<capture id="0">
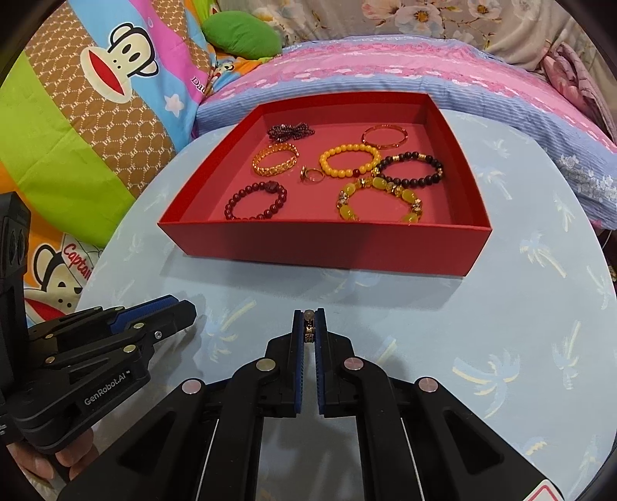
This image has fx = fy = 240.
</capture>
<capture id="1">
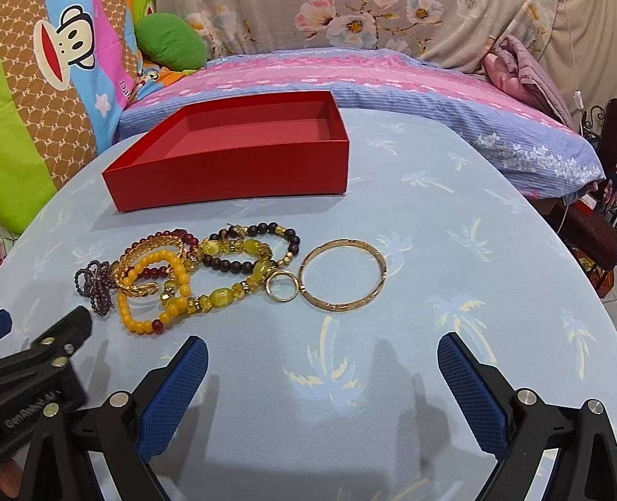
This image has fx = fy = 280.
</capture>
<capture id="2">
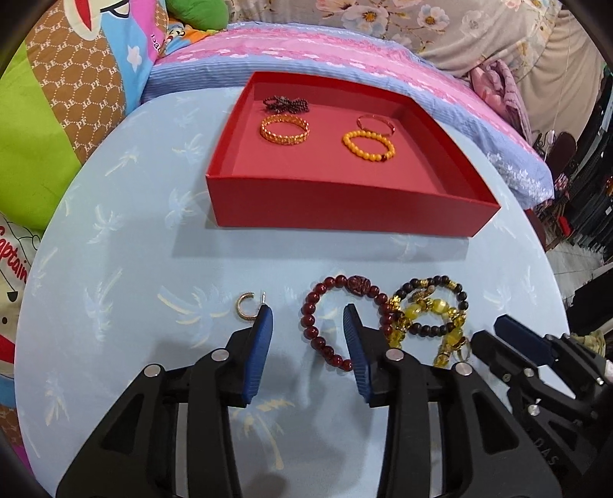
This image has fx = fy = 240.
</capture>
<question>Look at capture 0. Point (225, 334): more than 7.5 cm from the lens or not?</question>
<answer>yep</answer>
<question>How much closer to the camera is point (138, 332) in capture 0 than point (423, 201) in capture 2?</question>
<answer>5.2 cm</answer>
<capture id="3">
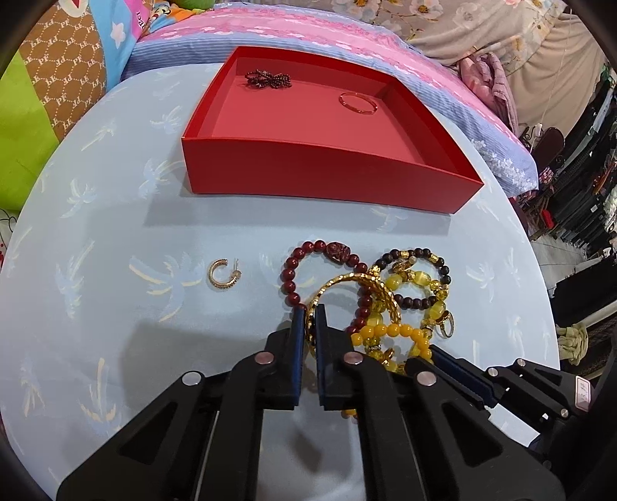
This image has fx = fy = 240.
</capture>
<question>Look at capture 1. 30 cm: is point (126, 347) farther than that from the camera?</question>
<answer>nope</answer>
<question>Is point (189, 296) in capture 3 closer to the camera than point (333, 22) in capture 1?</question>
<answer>yep</answer>
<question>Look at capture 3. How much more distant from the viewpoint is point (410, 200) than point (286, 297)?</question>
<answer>4.7 cm</answer>
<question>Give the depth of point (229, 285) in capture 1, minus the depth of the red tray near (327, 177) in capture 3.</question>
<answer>3.0 cm</answer>
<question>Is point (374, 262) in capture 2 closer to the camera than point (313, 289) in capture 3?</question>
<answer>nope</answer>
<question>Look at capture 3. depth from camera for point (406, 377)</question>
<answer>6.9 cm</answer>
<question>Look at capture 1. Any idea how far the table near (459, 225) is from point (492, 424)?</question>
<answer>18.8 cm</answer>
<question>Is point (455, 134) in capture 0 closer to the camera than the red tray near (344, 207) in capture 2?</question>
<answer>nope</answer>
